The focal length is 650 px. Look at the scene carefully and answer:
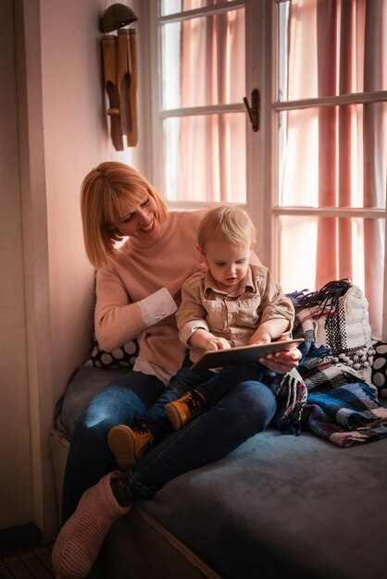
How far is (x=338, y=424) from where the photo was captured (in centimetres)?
190

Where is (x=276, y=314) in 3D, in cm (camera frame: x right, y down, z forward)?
(25, 8, 196)

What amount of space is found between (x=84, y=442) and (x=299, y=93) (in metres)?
1.49

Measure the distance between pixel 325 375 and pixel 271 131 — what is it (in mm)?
1035

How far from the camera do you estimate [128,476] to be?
1785mm

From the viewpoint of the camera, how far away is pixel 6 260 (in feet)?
7.61

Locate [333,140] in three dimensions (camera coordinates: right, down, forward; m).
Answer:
(0.51, -0.55, 2.38)

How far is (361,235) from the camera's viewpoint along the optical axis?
92.7 inches

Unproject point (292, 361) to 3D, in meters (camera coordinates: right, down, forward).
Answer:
(0.28, 0.20, 1.83)

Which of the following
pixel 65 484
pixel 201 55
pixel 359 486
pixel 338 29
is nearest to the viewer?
pixel 359 486

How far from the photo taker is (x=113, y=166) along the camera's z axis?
2.19 m

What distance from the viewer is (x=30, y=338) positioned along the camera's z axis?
7.81 feet

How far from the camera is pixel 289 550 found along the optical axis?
137cm

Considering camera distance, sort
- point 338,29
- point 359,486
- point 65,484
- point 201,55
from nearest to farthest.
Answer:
point 359,486 < point 65,484 < point 338,29 < point 201,55

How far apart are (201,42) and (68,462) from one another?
5.86 feet

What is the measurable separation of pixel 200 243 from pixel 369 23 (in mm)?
971

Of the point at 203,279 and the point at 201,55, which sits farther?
the point at 201,55

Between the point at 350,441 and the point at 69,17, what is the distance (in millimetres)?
1815

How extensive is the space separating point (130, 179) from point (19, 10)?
27.2 inches

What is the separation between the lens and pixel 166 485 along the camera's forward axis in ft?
5.71

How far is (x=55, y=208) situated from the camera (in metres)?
2.39

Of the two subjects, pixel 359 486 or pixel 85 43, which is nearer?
pixel 359 486

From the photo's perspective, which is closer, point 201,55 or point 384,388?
point 384,388
